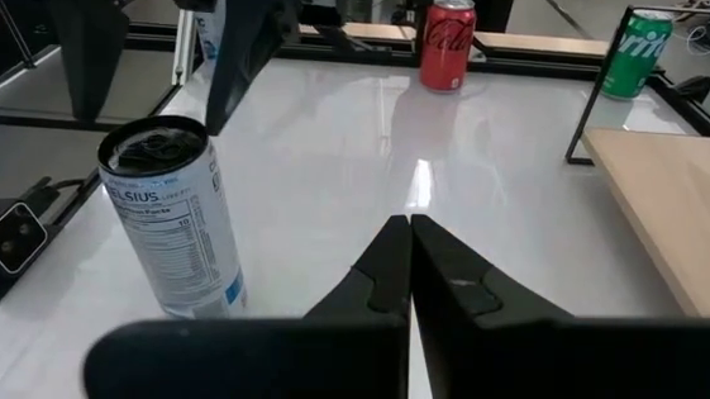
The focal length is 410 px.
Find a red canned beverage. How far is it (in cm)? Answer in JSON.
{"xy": [452, 14], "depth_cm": 54.1}
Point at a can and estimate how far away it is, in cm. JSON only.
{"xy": [160, 171], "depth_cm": 19.9}
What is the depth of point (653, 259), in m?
0.331
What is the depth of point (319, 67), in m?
0.657
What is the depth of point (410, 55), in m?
0.670
